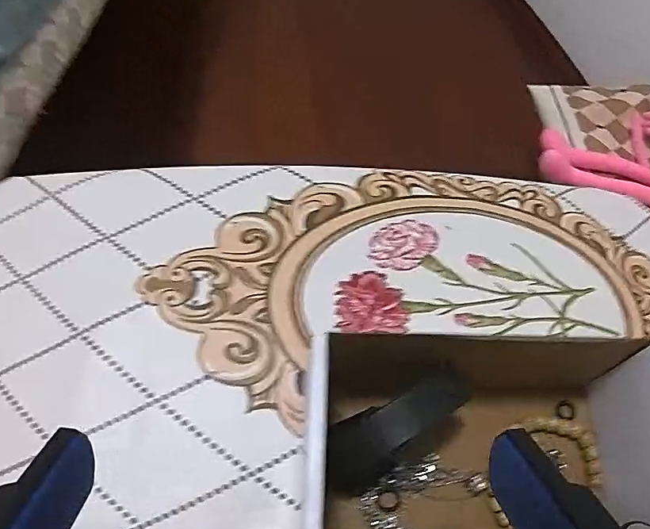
What's the depth to the surface at (576,157)?
68.9 centimetres
Depth estimate for the surface at (211,504), please.
21.2 centimetres
Tell me the distance from the camera to the surface at (461,204).
32.9 centimetres
How far off is the surface at (468,10) from whoever took this picture?
139.7 centimetres
Need the farther of the surface at (642,511) and the surface at (67,307) from the camera.
the surface at (67,307)
